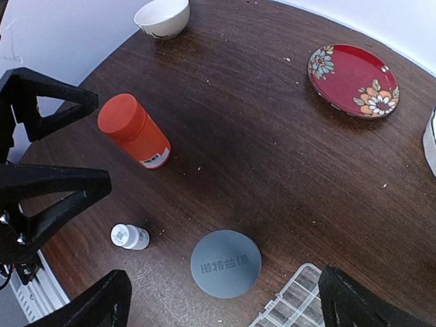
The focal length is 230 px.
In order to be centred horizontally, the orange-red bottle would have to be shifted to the right.
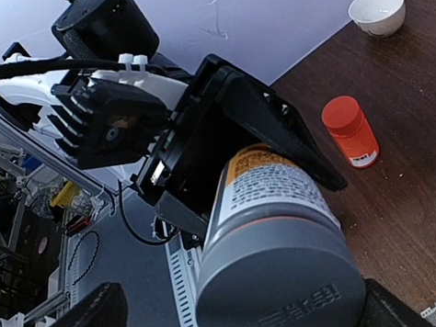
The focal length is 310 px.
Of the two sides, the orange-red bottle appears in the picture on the right.
